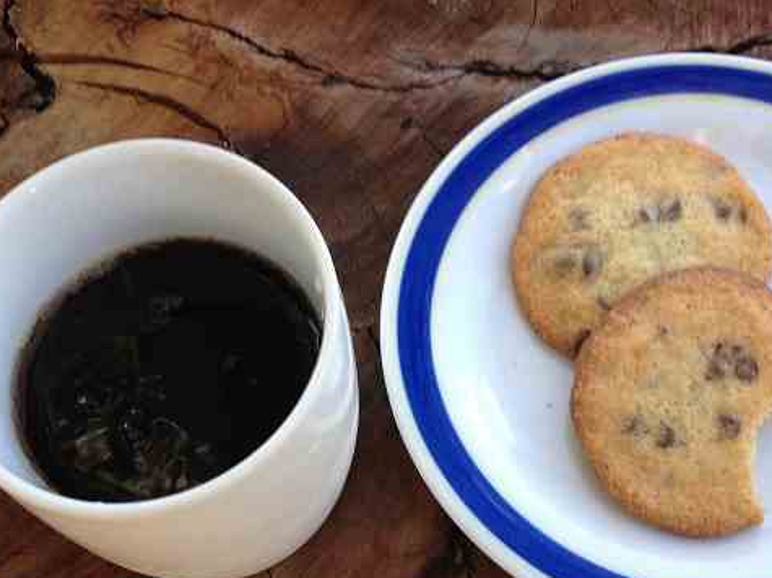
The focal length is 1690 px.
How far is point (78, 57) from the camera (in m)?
0.445
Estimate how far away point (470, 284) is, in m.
0.422
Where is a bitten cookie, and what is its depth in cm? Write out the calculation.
Pixel: (689, 395)
Opposite edges: (637, 515), (745, 275)
Size in pixels = sqrt((745 - 637)**2 + (515 - 275)**2) = 263 px
Physical size ~ 6.2 cm
Depth = focal length * physical size / size in pixels = 1690 * 6.2 / 263 = 39.8 cm
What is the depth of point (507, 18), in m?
0.447
